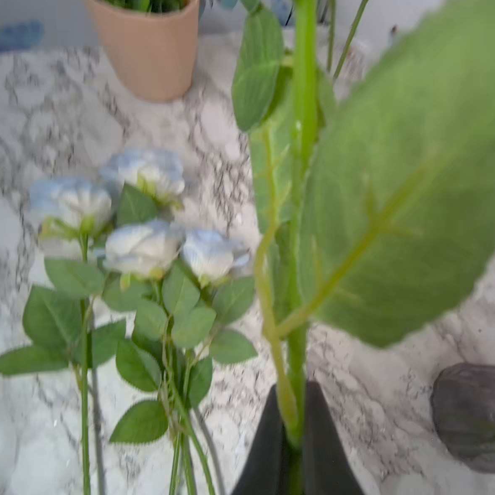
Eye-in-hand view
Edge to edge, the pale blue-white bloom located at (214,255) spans five centimetres.
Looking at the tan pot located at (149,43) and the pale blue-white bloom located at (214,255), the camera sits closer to the pale blue-white bloom.
